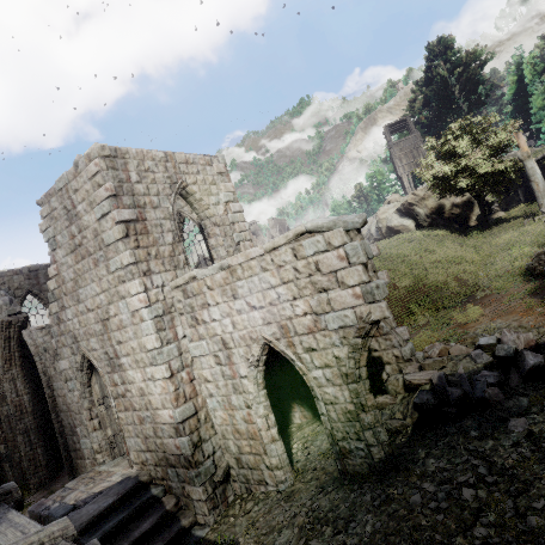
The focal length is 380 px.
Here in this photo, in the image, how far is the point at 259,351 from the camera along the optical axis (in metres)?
10.0

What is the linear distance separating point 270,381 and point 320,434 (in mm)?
2627

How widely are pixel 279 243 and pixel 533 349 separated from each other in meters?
6.48

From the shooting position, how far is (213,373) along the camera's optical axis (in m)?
11.1

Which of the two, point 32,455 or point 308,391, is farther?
point 32,455

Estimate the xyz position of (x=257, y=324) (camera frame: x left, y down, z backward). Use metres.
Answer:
(0.44, 1.30, -9.90)

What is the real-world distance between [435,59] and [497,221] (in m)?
27.0

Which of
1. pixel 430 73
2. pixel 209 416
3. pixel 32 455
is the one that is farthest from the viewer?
pixel 430 73

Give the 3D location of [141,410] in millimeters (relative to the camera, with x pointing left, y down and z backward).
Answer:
(3983, 4120, -11413)

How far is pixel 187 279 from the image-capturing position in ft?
35.9

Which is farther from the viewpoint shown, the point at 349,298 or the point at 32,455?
the point at 32,455

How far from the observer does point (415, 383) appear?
10.4 meters

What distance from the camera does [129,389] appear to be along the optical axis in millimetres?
11579

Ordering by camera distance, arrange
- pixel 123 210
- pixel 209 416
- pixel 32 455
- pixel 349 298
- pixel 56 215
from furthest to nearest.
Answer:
pixel 32 455 > pixel 56 215 > pixel 209 416 > pixel 123 210 > pixel 349 298

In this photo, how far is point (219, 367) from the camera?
1091 cm

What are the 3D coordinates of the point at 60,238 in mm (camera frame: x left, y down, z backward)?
(7368, -1173, -12411)

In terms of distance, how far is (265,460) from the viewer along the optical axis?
10584mm

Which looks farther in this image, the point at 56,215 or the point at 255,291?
the point at 56,215

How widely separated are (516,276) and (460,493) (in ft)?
33.0

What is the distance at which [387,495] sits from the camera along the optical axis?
817 cm

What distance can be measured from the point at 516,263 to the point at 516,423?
999cm

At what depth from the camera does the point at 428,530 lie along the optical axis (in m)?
6.97

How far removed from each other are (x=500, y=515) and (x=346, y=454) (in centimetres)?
324
